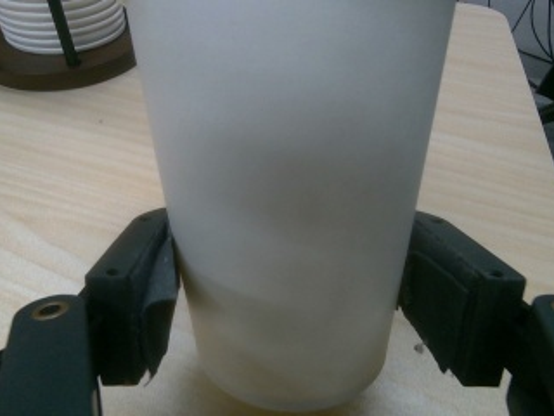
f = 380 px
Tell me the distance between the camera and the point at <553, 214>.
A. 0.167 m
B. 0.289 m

A

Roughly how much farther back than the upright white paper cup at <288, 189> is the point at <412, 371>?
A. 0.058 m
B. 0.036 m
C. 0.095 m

A

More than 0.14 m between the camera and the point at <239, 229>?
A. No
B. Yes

A

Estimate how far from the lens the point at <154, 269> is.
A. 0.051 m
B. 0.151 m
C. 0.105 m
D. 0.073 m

D

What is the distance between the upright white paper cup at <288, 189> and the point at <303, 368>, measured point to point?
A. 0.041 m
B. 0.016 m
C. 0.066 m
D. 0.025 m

A

